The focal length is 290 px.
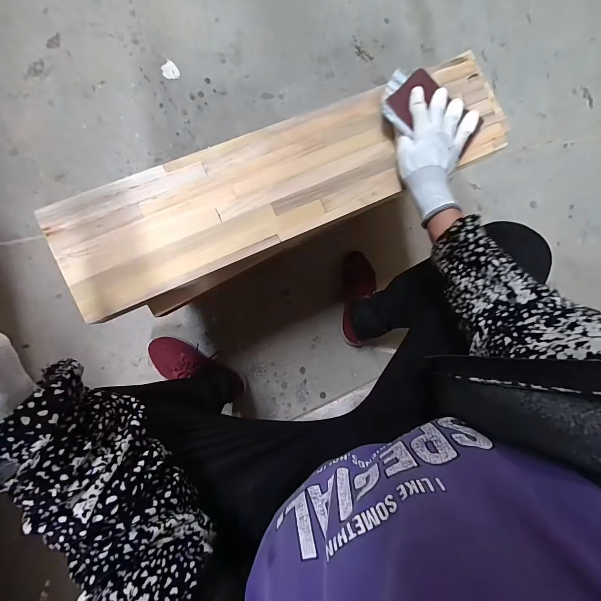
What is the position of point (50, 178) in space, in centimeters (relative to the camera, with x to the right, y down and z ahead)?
(-55.8, -27.4, 65.9)

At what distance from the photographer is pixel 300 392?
0.71 meters

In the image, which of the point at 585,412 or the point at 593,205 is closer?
the point at 585,412

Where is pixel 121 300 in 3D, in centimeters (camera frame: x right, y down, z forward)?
(-21.7, 0.0, 35.9)

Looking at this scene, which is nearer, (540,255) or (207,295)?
(540,255)

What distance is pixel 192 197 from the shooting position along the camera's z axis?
37.4cm

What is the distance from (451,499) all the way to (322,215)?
327mm

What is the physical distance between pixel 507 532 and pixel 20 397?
305 mm

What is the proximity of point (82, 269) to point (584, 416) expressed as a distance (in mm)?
458

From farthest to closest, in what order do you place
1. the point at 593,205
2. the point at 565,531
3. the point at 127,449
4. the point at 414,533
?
1. the point at 593,205
2. the point at 127,449
3. the point at 414,533
4. the point at 565,531

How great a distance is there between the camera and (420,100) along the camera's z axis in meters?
0.41

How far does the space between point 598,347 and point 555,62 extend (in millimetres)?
1163

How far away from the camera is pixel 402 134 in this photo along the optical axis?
399mm

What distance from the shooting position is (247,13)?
743mm

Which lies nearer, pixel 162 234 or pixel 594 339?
pixel 594 339

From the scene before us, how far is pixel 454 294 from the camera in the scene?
13.11 inches

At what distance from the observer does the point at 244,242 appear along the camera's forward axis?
0.38 metres

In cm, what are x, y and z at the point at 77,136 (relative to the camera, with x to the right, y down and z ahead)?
(-50.6, -37.2, 66.8)

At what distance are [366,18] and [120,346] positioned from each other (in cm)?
104.4

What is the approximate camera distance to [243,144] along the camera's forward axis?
15.24 inches

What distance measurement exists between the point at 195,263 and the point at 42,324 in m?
0.51

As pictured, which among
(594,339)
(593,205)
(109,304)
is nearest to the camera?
(594,339)

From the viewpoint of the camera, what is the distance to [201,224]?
1.223 ft
